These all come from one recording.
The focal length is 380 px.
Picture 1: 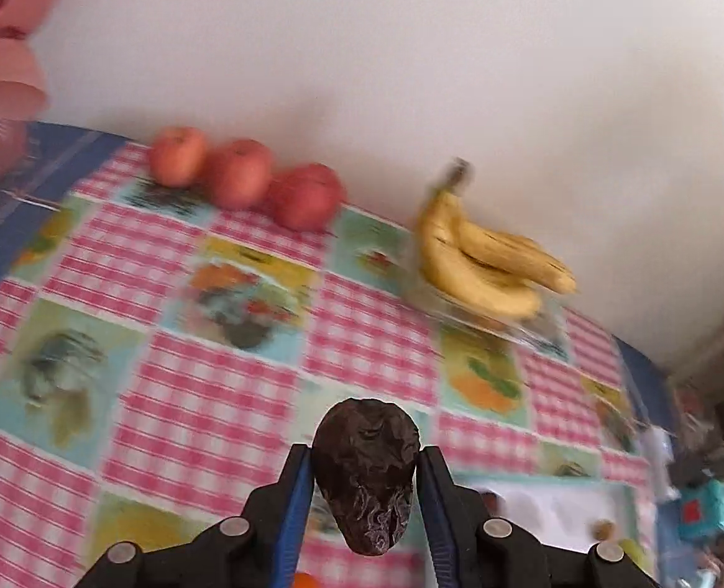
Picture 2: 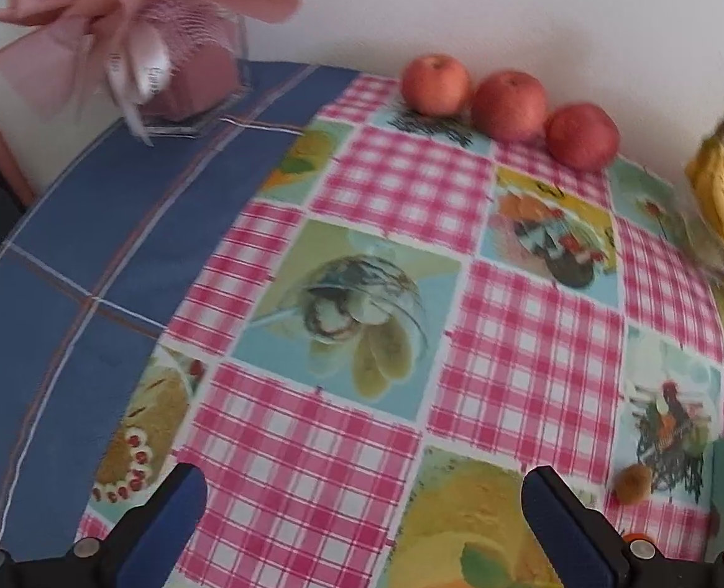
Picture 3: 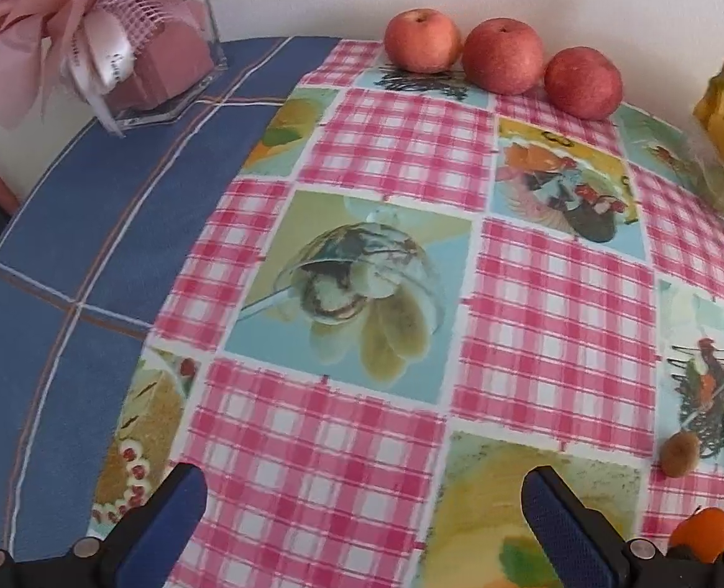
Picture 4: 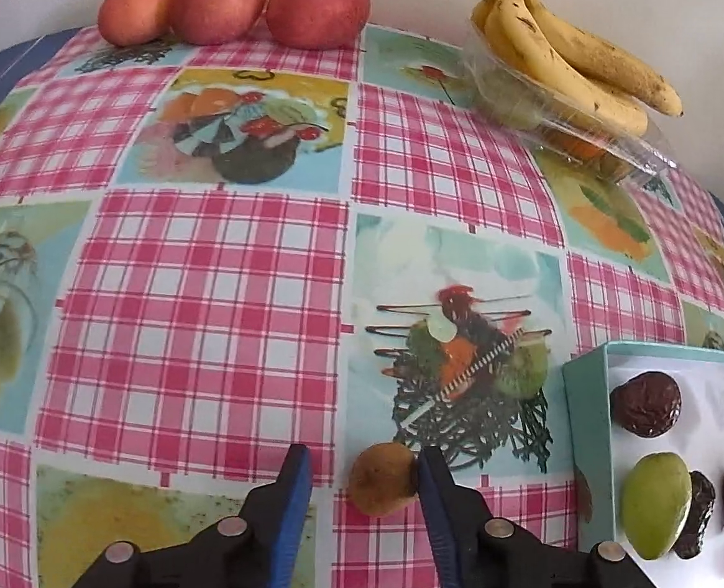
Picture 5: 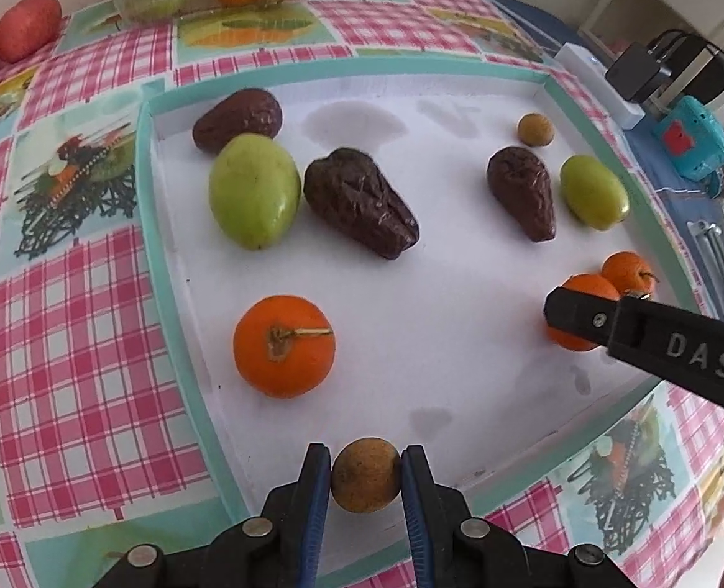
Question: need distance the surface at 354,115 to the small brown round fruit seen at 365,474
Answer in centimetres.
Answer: Roughly 18.9cm

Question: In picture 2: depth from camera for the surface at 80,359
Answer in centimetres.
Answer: Roughly 20.6cm

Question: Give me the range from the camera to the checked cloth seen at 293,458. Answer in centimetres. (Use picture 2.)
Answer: Roughly 18.0cm

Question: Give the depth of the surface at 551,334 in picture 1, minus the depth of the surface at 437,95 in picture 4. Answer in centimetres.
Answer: 22.1cm

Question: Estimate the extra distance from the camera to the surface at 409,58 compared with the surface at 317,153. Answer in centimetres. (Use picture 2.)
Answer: Roughly 7.6cm

